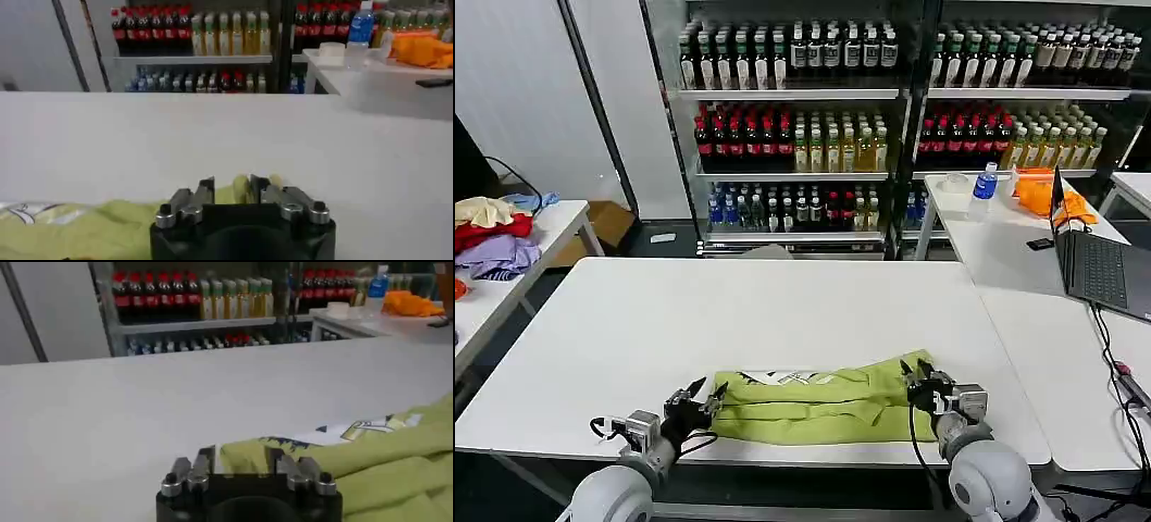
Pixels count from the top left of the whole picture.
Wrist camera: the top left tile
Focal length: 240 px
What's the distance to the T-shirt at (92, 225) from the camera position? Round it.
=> 24cm
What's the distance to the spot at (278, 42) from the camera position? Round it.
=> 115cm
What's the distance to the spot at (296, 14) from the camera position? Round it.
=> 115cm
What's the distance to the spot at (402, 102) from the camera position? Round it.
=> 55cm
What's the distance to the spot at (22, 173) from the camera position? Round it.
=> 36cm
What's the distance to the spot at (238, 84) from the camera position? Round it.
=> 134cm
